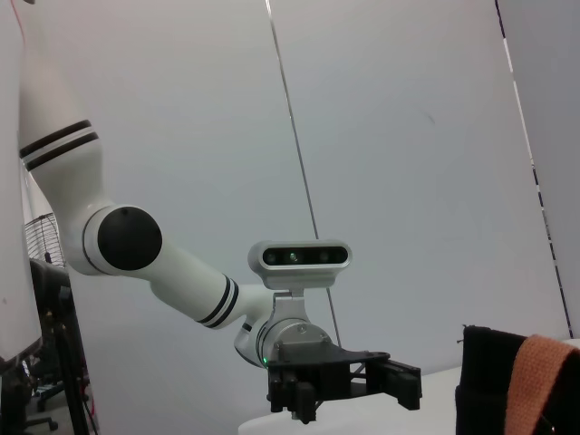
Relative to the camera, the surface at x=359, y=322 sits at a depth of 903 millimetres.
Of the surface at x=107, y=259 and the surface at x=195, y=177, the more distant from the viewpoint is the surface at x=195, y=177.
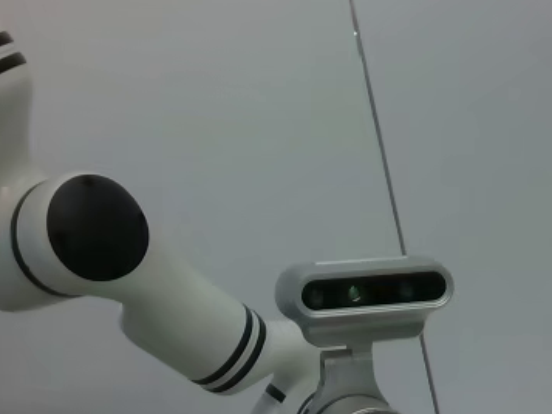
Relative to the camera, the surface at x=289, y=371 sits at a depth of 610 millimetres.
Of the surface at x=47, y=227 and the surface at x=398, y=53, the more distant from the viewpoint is the surface at x=398, y=53.
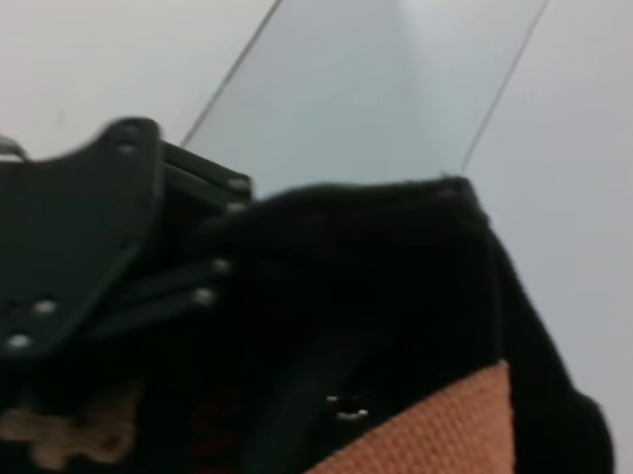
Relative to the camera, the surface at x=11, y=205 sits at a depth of 152 millimetres.
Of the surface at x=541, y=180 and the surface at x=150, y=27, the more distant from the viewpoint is the surface at x=150, y=27.
